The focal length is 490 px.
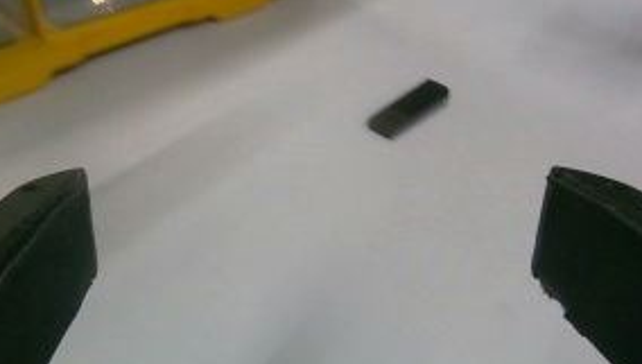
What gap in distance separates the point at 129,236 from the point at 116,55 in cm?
15.8

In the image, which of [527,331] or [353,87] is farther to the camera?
[353,87]

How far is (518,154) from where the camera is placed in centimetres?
28.2

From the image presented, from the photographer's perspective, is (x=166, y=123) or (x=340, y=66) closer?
(x=166, y=123)

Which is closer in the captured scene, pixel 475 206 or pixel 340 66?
pixel 475 206

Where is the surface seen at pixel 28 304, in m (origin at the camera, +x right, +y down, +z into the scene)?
(-0.042, 0.018, 0.067)

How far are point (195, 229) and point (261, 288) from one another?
0.04 metres

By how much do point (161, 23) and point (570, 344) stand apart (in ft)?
0.95

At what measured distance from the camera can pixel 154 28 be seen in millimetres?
317

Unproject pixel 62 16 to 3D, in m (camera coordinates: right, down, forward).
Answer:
(-0.153, -0.097, 0.269)

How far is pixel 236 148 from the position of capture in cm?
25.2

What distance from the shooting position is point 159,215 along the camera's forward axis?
21.0 cm

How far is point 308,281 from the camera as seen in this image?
0.20m

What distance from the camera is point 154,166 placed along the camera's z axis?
0.764ft

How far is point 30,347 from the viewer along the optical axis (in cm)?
6.8

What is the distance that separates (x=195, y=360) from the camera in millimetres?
166

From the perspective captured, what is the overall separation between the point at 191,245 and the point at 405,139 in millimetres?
136

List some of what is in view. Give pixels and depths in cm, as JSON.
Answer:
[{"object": "case", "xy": [10, 80], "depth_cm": 24.8}]
